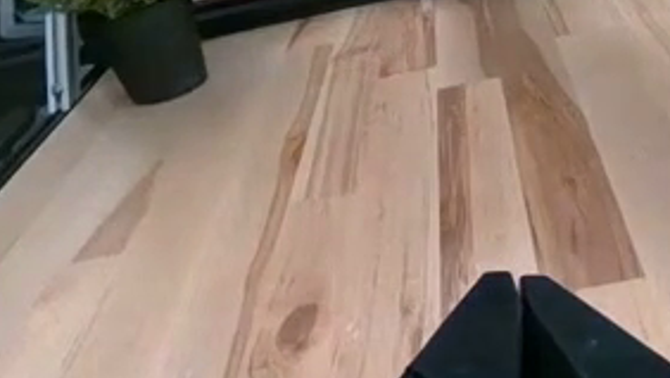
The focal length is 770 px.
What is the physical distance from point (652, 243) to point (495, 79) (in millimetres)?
212

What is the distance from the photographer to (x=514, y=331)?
83 millimetres

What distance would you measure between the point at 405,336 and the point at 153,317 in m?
0.134

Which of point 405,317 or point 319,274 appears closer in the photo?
point 405,317

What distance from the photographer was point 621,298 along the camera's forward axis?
0.303 m

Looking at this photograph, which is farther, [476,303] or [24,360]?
[24,360]

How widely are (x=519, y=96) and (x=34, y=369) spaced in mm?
308

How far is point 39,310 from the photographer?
0.427m

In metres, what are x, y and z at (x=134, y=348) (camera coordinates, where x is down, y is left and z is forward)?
(0.073, 0.090, 0.373)

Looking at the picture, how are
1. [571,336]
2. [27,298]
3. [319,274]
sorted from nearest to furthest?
[571,336] < [319,274] < [27,298]

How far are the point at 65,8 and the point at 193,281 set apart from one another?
25.4 centimetres

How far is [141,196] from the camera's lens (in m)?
0.507

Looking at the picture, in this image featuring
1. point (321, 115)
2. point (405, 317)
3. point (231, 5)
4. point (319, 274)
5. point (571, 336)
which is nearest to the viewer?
point (571, 336)

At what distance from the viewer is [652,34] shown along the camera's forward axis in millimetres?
500

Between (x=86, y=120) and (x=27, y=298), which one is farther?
(x=86, y=120)

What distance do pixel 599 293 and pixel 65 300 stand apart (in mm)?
276

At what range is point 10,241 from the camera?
0.506 meters

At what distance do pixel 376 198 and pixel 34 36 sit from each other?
567mm

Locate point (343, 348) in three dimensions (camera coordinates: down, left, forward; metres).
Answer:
(0.067, -0.005, 0.330)

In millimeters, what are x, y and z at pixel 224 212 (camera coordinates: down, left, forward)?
(13, 61, 458)

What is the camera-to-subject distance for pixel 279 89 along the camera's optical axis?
59.5cm

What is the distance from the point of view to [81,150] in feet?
1.963

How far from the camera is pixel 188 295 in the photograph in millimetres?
398
